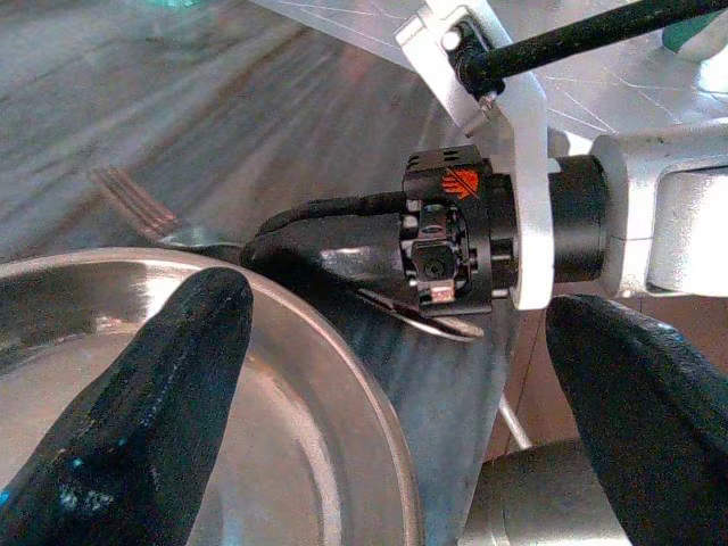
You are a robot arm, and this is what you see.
Question: How much distance separates the camera from the spot at (341,408) in centimetres? Digits only.
Answer: 15.0

Question: Please tell me the depth of the spot at (51,396) as seen from the camera. I need it in centimetres. Digits only.
Answer: 13.7

Question: How far is the spot at (389,425) located from the spot at (681,187) in centimetres? Digits only.
Answer: 10.8

Question: Find the distance between the spot at (198,448) and the camera. I need it in centimetres. Digits only.
Answer: 7.4

Question: does the spot at (681,187) exceed 9 centimetres in distance from the camera
True or false?
Answer: true

Question: Tell me how far it is between the spot at (341,408) and the spot at (51,396). I need it in centimetres. Digits only.
Answer: 8.7

Question: What depth would a depth sensor at the camera report for the spot at (333,414) in centimetres? Digits only.
Answer: 15.1

